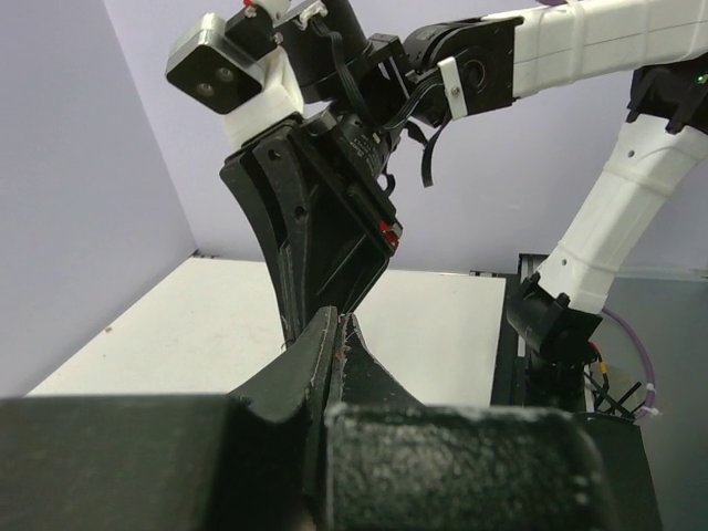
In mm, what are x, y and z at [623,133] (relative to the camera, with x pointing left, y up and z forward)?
(-261, 132, 413)

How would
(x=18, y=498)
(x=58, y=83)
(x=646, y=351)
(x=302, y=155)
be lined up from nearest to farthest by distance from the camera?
(x=18, y=498), (x=302, y=155), (x=646, y=351), (x=58, y=83)

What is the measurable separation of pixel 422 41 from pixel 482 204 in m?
0.513

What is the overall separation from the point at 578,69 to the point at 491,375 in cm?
39.4

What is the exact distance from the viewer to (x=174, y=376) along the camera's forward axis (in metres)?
0.684

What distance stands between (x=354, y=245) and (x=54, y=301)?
72.0 centimetres

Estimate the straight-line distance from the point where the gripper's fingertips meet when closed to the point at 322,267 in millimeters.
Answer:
90

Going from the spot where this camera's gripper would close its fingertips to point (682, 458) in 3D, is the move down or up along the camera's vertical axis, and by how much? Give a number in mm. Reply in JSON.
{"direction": "down", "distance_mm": 180}

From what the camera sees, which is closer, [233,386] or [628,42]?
[628,42]

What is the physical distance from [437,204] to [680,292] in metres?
0.407

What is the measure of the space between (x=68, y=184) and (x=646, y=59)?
838mm

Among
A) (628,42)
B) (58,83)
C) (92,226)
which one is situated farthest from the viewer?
(92,226)

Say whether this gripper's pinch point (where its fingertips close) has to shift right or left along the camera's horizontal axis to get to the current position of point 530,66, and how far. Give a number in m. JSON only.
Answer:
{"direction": "right", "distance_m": 0.132}

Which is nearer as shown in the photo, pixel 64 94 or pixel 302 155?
pixel 302 155

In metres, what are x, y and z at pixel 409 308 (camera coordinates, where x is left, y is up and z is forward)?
(-0.098, -0.063, 0.734)

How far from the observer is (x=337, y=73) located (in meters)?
0.268

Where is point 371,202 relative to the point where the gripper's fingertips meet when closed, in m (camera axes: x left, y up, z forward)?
(-0.016, 0.056, 0.103)

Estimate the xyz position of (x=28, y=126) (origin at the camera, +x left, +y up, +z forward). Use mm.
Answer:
(513, 228, 682)

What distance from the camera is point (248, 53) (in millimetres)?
227

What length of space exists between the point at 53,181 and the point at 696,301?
104.0 cm

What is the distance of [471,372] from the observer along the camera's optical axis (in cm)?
59.4

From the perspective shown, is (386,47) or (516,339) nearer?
(386,47)

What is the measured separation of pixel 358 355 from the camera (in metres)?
0.101

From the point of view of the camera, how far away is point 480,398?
554mm

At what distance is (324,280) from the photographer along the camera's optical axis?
0.782 feet

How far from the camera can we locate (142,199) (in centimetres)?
90.9

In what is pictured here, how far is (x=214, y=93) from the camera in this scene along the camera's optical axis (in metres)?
0.238
